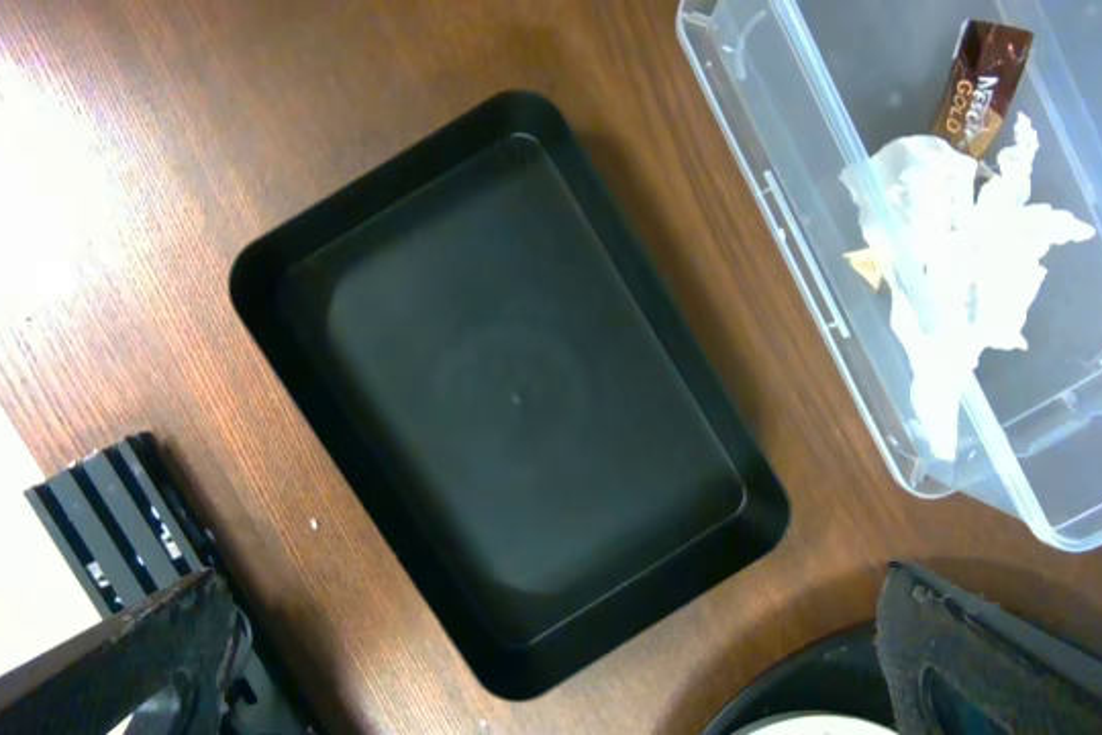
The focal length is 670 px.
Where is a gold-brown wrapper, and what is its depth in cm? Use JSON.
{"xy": [984, 76], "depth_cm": 35.6}
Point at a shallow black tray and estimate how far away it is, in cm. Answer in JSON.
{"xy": [517, 388], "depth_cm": 36.8}
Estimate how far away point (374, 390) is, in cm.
36.2
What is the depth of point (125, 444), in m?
0.34
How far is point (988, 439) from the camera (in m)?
0.28
